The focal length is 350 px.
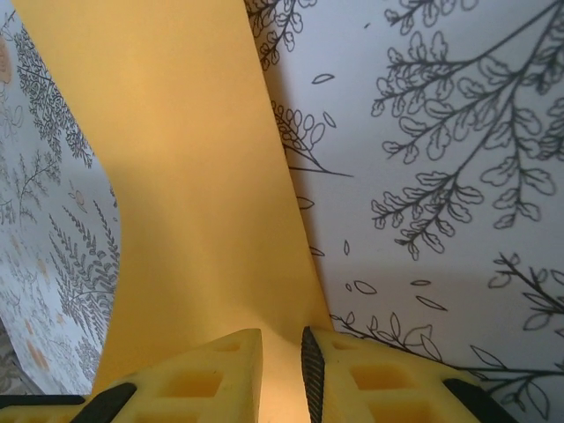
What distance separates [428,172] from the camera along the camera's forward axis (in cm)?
6.0

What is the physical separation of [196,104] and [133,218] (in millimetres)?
63

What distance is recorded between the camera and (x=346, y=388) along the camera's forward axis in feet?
0.20

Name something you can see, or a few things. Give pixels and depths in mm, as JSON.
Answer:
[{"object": "sheet", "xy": [194, 176], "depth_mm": 101}]

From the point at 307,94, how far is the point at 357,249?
0.113 feet

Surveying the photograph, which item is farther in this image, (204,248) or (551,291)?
(204,248)

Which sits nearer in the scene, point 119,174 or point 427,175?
point 427,175

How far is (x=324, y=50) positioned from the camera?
66 mm

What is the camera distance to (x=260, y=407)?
0.12 meters

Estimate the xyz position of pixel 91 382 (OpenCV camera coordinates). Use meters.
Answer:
(-0.149, 0.133, 0.263)

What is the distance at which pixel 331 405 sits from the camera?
0.208 ft

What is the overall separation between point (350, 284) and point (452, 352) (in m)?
0.02

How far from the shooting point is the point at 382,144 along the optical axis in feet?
0.21

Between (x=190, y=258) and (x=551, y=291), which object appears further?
(x=190, y=258)

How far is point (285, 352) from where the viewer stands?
99 mm

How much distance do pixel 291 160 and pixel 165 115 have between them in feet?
0.15

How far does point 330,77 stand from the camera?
0.07 metres

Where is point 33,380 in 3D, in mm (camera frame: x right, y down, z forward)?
(-340, 229, 461)
